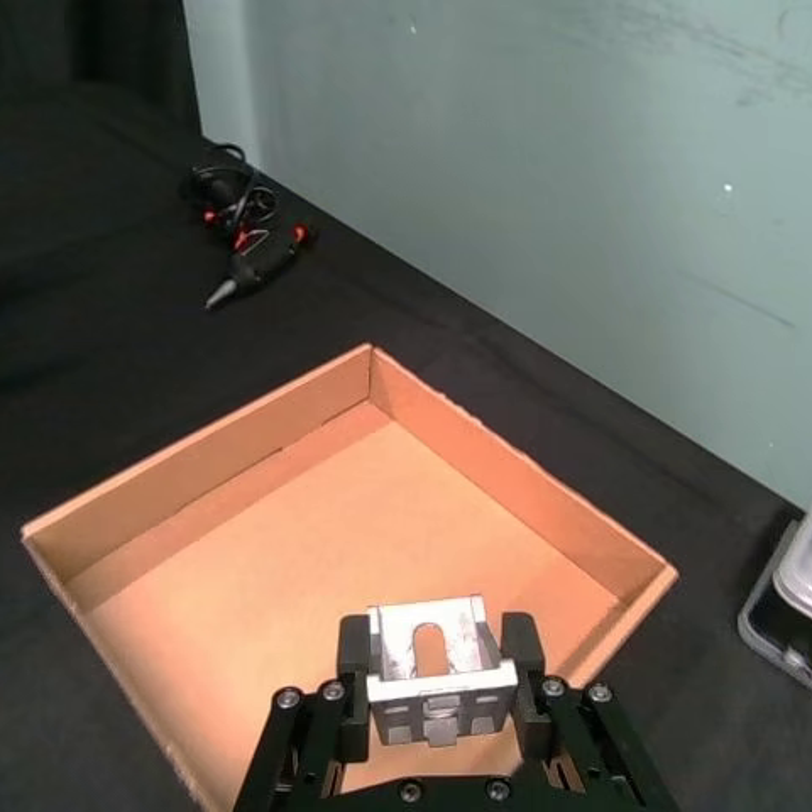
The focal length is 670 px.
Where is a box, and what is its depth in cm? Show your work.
Pixel: (210, 567)
Edges: (129, 694), (547, 474)
Span in pixels = sqrt((547 - 129)**2 + (694 - 474)**2) = 472 px
Real span ~ 21.1 cm
Depth = focal length * real span / span in pixels = 670 * 21.1 / 472 = 30.0 cm
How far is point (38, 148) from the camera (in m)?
0.61
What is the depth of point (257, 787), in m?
0.11
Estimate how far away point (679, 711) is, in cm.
28.8
